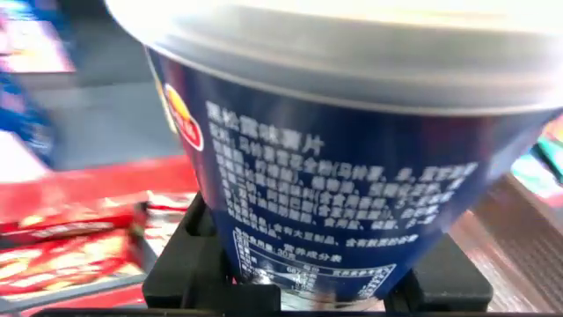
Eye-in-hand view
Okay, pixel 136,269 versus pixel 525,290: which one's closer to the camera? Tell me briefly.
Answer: In the depth comparison of pixel 136,269 and pixel 525,290, the closer one is pixel 525,290.
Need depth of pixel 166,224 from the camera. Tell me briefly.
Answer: Relative to the camera, pixel 166,224 sits at a depth of 50.4 cm.
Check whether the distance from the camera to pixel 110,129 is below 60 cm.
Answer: Yes.
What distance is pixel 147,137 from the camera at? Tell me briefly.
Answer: The depth of pixel 147,137 is 29.4 cm.
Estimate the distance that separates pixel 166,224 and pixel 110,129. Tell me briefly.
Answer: The distance of pixel 166,224 from pixel 110,129 is about 25.5 cm.
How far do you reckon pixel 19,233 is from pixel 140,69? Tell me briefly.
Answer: Straight-line distance, pixel 19,233 to pixel 140,69: 38.2 cm.
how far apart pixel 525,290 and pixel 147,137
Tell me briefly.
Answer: Between pixel 525,290 and pixel 147,137, the distance is 48.6 cm.
